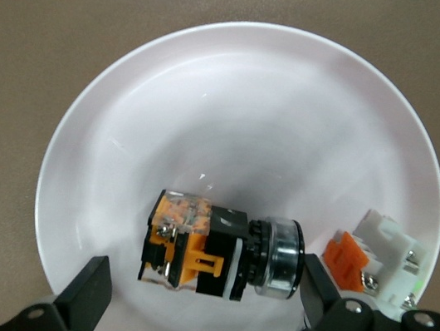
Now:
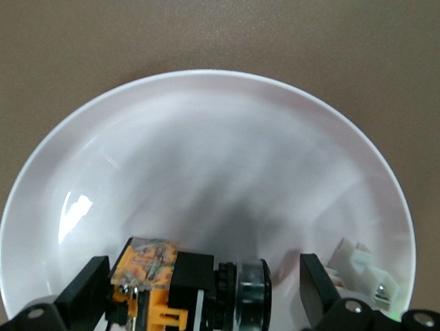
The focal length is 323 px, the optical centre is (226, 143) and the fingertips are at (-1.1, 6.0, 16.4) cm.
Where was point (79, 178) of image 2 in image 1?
[119, 126]
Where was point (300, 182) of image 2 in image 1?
[334, 150]
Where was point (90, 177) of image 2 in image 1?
[129, 127]
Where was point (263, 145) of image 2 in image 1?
[302, 110]
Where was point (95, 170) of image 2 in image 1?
[134, 121]
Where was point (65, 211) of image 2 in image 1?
[103, 160]
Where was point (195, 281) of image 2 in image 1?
[231, 231]
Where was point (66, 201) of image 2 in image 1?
[104, 150]
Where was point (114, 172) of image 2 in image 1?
[153, 125]
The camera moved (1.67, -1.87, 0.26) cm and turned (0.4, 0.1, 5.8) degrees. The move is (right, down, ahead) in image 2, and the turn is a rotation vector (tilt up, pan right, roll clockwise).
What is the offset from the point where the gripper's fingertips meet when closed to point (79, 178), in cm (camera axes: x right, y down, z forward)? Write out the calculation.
Match in image 1: (119, 126)
Lens distortion: small
With the camera's turn undone = (119, 126) rotated by (-0.4, -0.1, -5.8) degrees = (117, 139)
Parallax in y = 139 − 178 = -39 px
Pixels from centre = 139 − 143 = -4 px
Depth = (focal length × move down − pixels from centre × move ahead) ÷ parallax = (323 × (-1.87) − (-4) × 0.26) ÷ (-39) = (-604.01 − (-1.04)) ÷ (-39) = -602.97 ÷ (-39) = 15.5 cm
Right of the camera = (x − centre x) × depth ÷ focal length = (79 − 226) × 15.5 ÷ 323 = -7.1 cm
Down from the camera = (y − centre y) × depth ÷ focal length = (178 − 143) × 15.5 ÷ 323 = 1.7 cm
From the fingertips = (right, down, depth) − fingertips = (-7.1, 1.7, 15.5) − (-1.1, 6.0, 16.4) = (-6.0, -4.3, -0.9) cm
Is that point where the fingertips would close? no
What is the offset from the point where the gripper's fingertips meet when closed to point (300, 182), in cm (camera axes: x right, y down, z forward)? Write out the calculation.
Match in image 1: (334, 150)
Lens distortion: small
With the camera's turn undone = (334, 150) rotated by (-0.4, -0.1, -5.8) degrees = (334, 141)
Parallax in y = 141 − 182 = -41 px
Pixels from centre = 141 − 143 = -2 px
Depth = (focal length × move down − pixels from centre × move ahead) ÷ parallax = (323 × (-1.87) − (-2) × 0.26) ÷ (-41) = (-604.01 − (-0.52)) ÷ (-41) = -603.49 ÷ (-41) = 14.7 cm
Right of the camera = (x − centre x) × depth ÷ focal length = (300 − 226) × 14.7 ÷ 323 = 3.4 cm
Down from the camera = (y − centre y) × depth ÷ focal length = (182 − 143) × 14.7 ÷ 323 = 1.8 cm
From the fingertips = (right, down, depth) − fingertips = (3.4, 1.8, 14.7) − (-1.1, 6.0, 16.4) = (4.5, -4.2, -1.7) cm
Is that point where the fingertips would close? no
